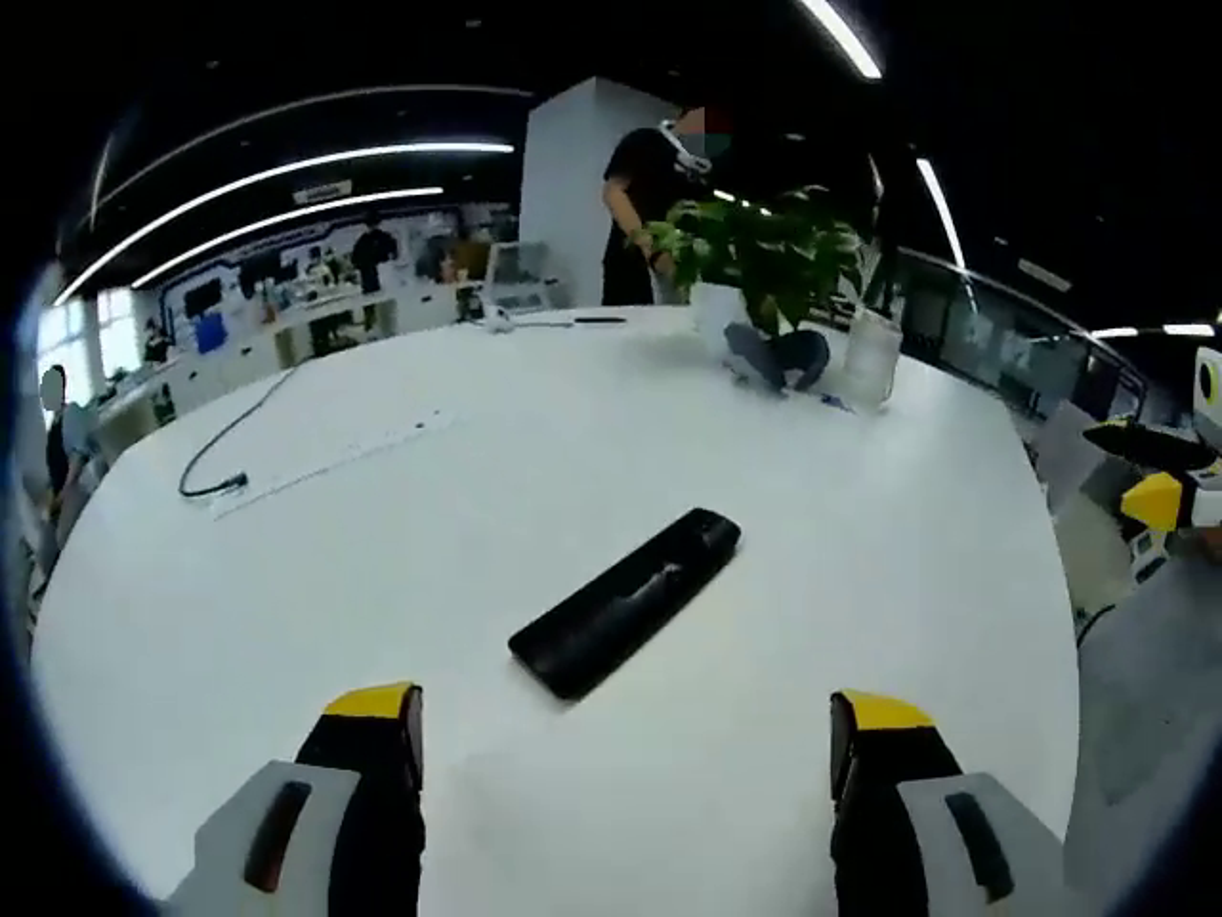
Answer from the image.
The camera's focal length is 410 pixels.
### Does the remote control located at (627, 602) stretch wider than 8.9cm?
No.

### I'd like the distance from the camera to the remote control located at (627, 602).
About 18.9cm.

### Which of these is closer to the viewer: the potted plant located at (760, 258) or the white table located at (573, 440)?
The nearer one is the white table.

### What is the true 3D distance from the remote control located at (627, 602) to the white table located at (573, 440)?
The distance is about 19.9cm.

